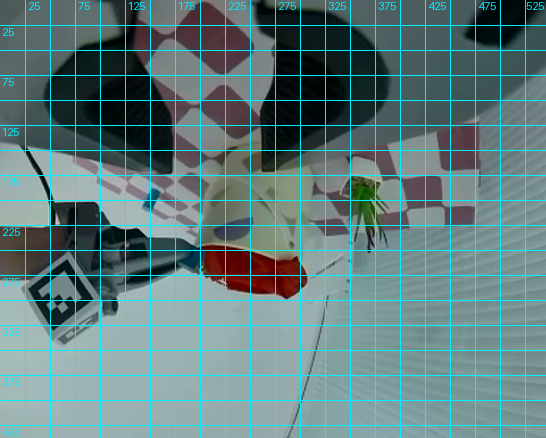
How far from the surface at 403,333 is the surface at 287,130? approximately 58.5 centimetres
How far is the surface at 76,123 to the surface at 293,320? approximately 116.4 centimetres
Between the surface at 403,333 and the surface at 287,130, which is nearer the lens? the surface at 287,130
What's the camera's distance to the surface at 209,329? approximately 88.7 centimetres
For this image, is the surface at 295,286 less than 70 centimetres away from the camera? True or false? true
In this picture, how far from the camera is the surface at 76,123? approximately 4.4 centimetres
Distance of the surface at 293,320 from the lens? approximately 105.4 centimetres
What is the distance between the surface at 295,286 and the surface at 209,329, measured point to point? approximately 76.6 centimetres
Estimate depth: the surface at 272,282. approximately 38.2 centimetres
